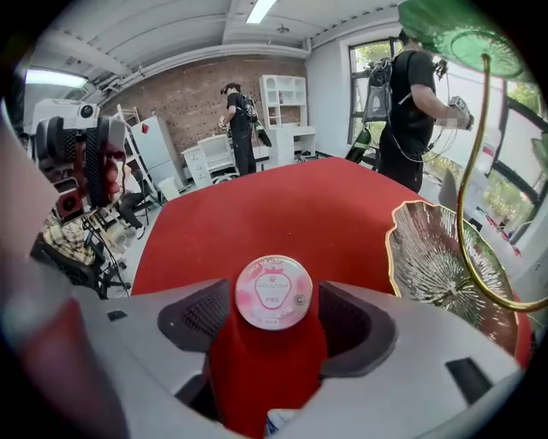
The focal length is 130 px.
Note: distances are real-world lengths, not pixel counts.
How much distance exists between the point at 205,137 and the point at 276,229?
10.547 feet

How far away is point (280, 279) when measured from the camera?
112 millimetres

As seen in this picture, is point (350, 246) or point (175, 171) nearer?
point (350, 246)

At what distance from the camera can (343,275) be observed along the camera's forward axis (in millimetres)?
128

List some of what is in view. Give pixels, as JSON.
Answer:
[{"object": "pink tin", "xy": [272, 291]}]

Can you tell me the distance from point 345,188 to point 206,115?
3237mm

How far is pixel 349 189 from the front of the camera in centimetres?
25.8

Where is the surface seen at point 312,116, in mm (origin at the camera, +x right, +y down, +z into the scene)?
(1010, -2607, 2744)

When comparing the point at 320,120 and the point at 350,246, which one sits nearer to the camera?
the point at 350,246

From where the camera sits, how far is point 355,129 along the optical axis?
90.00 inches

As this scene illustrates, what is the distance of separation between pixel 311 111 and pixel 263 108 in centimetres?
127.5

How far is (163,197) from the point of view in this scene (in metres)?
2.198

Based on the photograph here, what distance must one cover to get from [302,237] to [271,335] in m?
0.122

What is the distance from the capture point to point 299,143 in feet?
10.657

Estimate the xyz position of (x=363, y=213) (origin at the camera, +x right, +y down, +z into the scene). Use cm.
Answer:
(15.5, -0.7, 19.7)

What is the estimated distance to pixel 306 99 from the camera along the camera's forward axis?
2.468 metres

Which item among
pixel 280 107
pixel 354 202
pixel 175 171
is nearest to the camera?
pixel 354 202

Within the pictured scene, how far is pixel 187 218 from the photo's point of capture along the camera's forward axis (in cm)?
24.1
